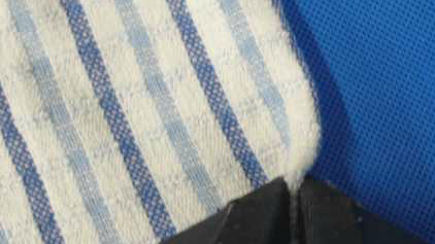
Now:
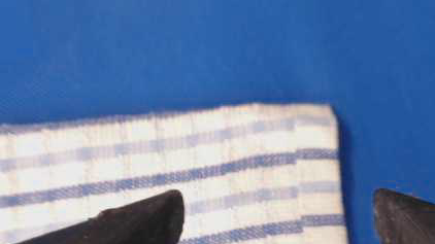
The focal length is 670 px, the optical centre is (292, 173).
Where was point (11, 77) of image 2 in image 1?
out of view
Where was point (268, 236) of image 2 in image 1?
out of view
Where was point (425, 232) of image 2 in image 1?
on the gripper
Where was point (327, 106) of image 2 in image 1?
out of view
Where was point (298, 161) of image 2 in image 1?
out of view
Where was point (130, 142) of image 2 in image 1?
out of view
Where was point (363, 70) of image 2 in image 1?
out of view
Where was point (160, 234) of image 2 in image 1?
on the gripper
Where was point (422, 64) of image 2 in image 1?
out of view
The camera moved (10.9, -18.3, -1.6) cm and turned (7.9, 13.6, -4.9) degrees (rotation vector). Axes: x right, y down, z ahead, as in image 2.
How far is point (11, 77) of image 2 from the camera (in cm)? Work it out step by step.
Match in image 1: out of view, so can't triangulate
Depth ≈ 25.4 cm
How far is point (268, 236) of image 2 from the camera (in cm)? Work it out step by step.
Match in image 1: out of view, so can't triangulate
Depth ≈ 25.5 cm
